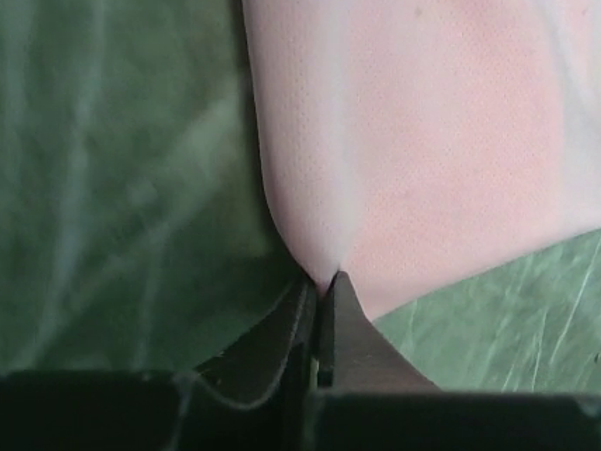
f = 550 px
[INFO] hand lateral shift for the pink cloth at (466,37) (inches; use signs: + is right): 1.6
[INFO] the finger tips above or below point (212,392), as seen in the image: above
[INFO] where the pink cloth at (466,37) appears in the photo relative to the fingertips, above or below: above
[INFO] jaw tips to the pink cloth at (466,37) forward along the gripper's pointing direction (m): 0.064
